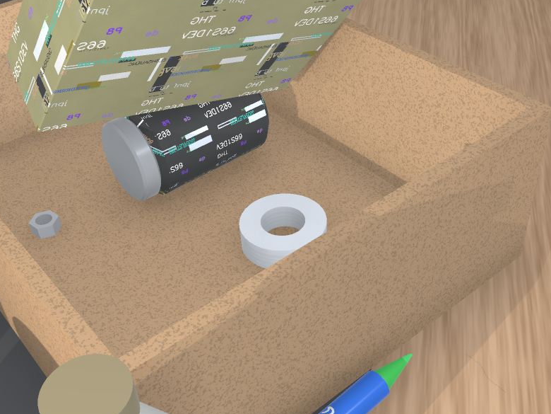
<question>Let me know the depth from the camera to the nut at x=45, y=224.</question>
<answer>53.4 cm</answer>
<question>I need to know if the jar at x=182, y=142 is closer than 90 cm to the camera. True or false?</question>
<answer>true</answer>
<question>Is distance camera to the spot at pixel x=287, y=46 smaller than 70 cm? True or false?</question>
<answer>true</answer>
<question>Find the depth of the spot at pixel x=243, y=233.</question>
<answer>50.1 cm</answer>
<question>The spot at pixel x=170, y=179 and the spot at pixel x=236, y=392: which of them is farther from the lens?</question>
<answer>the spot at pixel x=170, y=179</answer>
